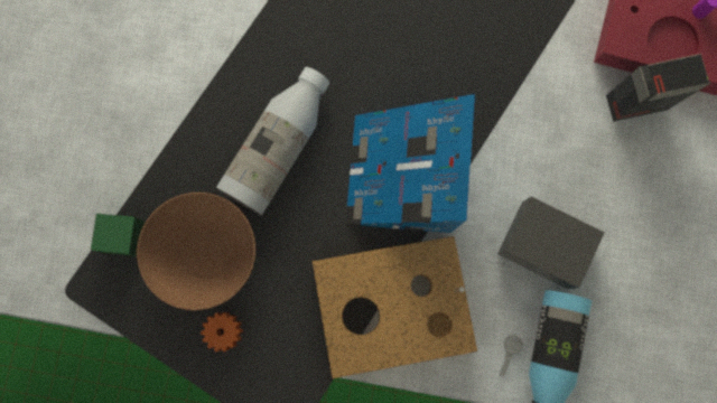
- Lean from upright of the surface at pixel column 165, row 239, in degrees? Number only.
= 39
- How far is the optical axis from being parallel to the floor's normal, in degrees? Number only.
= 9
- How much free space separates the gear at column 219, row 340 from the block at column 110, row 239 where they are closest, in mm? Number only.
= 98
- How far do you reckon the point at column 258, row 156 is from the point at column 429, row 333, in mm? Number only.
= 243
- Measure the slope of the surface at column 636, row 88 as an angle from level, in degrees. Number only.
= 90
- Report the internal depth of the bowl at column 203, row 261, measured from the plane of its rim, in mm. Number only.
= 50
